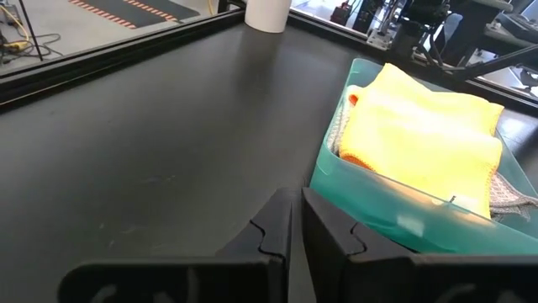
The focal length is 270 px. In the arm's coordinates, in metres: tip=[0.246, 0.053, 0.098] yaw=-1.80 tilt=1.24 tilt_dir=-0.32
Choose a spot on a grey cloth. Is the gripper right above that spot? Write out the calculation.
Grey cloth: at (508, 198)
Where the gripper would land: below the picture
Error right in the picture ≈ 0.216 m
Error up in the picture ≈ 0.086 m
Picture right, in the arm's axes = (cos(yaw), sin(yaw)) = (cos(-1.80), sin(-1.80)) = (-0.227, -0.974)
Picture up, in the arm's axes = (-sin(yaw), cos(yaw)) = (0.974, -0.227)
Move = error right × picture right + error up × picture up = 0.216 × (-0.227, -0.974) + 0.086 × (0.974, -0.227) = (0.035, -0.230) m
Target = tip + move = (0.246, 0.053) + (0.035, -0.230) = (0.281, -0.177) m
Length of the move = √(0.035² + (-0.230)²) = 0.233 m
Lined up (within 0.02 m)? 0.233 ≥ 0.02, so no
